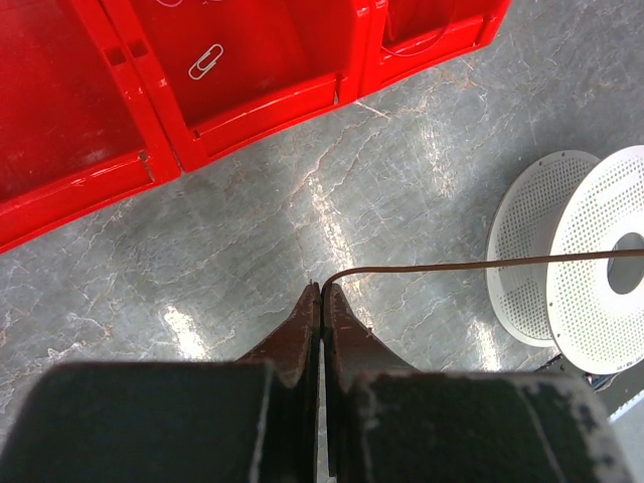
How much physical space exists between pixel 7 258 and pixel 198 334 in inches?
4.75

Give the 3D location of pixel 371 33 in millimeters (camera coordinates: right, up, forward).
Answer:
(24, 116, 217)

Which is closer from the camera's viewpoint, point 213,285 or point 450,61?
point 213,285

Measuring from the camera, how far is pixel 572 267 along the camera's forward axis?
30.8 centimetres

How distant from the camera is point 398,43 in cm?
25.0

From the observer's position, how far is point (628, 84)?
397 millimetres

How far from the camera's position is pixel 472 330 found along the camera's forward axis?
36.8cm

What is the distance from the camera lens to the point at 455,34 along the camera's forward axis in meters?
0.27

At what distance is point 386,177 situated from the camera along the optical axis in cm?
31.1

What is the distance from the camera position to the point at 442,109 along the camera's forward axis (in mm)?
320

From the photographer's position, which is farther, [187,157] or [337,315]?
[187,157]

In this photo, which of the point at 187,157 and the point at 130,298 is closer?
the point at 187,157

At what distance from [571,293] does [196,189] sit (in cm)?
29.5

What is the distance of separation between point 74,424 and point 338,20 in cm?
23.1

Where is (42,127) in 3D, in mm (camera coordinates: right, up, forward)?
(-163, 66, 222)

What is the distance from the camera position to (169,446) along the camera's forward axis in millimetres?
30

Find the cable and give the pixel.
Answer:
(452, 266)

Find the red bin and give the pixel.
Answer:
(251,101)

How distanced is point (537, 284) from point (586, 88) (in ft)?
0.64
